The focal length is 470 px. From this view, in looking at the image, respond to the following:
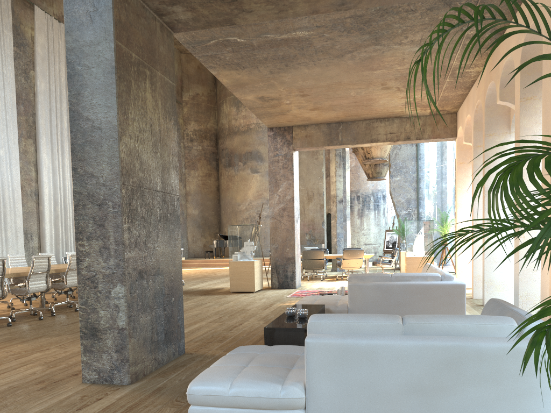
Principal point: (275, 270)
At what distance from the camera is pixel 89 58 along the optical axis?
3.76m

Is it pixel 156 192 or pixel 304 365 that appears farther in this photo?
pixel 156 192

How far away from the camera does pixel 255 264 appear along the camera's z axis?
35.1ft

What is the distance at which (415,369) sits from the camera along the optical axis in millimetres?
2425

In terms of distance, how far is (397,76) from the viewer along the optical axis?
7.88 m

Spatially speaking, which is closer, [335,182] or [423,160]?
[335,182]

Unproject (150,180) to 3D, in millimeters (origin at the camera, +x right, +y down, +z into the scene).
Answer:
(-1123, -804, 4246)

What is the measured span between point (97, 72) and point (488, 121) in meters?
6.22

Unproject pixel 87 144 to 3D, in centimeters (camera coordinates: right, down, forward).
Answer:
(-151, -102, 381)

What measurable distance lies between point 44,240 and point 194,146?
13.0 m

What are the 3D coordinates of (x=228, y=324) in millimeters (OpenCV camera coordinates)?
(-660, 759, 6627)

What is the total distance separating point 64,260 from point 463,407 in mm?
14572

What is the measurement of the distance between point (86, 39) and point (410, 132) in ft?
27.1

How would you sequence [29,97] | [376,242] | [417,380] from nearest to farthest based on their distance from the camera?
[417,380], [29,97], [376,242]

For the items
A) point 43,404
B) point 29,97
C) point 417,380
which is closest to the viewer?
point 417,380

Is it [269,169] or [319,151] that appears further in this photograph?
[319,151]

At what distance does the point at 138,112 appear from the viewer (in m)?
4.04

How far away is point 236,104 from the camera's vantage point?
25.2 meters

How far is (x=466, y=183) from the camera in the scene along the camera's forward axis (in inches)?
410

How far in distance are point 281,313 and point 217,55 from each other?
3.97 m

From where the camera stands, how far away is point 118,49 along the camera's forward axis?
3.75m

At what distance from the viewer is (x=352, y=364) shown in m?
2.49

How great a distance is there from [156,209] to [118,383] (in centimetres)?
157
